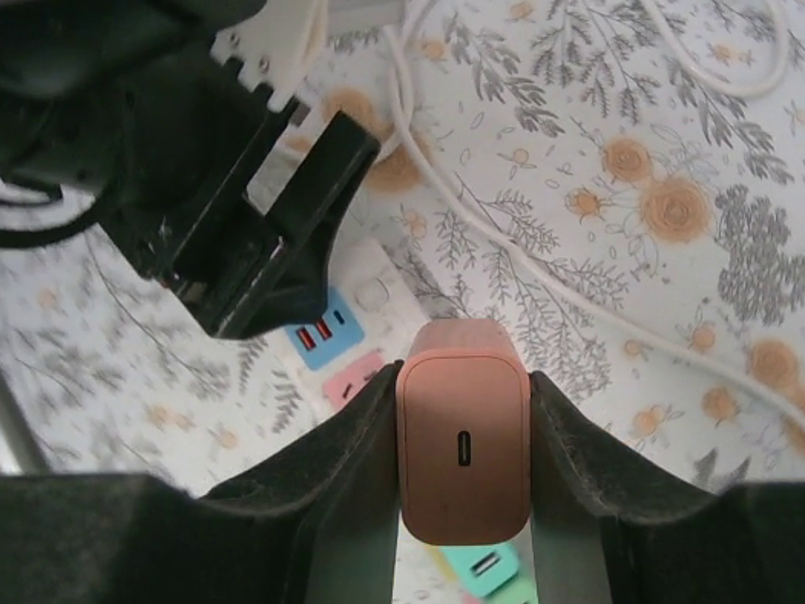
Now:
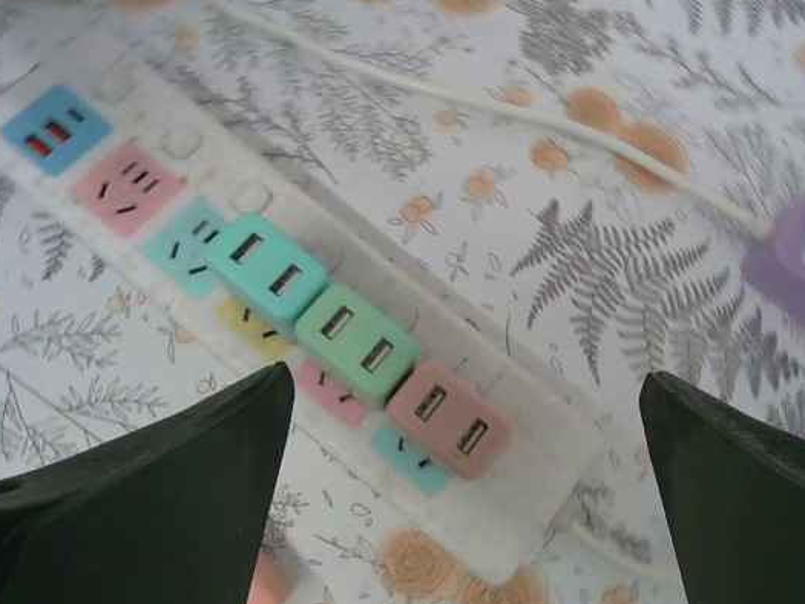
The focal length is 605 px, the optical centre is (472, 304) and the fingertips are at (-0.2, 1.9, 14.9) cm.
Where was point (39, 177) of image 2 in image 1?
[301, 367]
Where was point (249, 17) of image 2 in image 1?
[473, 220]
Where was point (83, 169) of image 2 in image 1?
[335, 369]
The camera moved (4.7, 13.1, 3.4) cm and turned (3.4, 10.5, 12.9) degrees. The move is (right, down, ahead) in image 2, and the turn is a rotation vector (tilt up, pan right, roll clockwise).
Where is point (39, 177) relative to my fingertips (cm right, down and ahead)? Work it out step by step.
In image 1: (301, 367)
Lens distortion: small
Without the rotation = (301, 367) rotated by (-3.4, -10.5, -12.9) degrees = (196, 462)
Shift in y = 462 − 177 = 285 px
Pixels from centre = 462 − 304 = 158 px
Depth = (focal length × move down − pixels from centre × move ahead) ÷ shift = (605 × 13.1 − 158 × 3.4) ÷ 285 = (7925.5 − 537.2) ÷ 285 = 7388.3 ÷ 285 = 25.9 cm
Right of the camera ≈ -18.8 cm
Down from the camera ≈ -5.5 cm
Offset = (right, down, depth) − fingertips = (-18.8, -5.5, 25.9) − (-0.2, 1.9, 14.9) = (-18.6, -7.4, 11.0) cm
Between the fingers? no
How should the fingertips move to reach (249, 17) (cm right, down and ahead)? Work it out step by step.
In image 1: (473, 220)
Lens distortion: small
Without the rotation = (473, 220) rotated by (-3.4, -10.5, -12.9) degrees = (347, 269)
Shift in y = 269 − 17 = 252 px
Pixels from centre = 269 − 304 = -35 px
Depth = (focal length × move down − pixels from centre × move ahead) ÷ shift = (605 × 13.1 − (-35) × 3.4) ÷ 252 = (7925.5 − (-119)) ÷ 252 = 8044.5 ÷ 252 = 31.9 cm
Right of the camera ≈ -11.9 cm
Down from the camera ≈ -15.3 cm
Offset = (right, down, depth) − fingertips = (-11.9, -15.3, 31.9) − (-0.2, 1.9, 14.9) = (-11.7, -17.2, 17.0) cm
Between the fingers? no
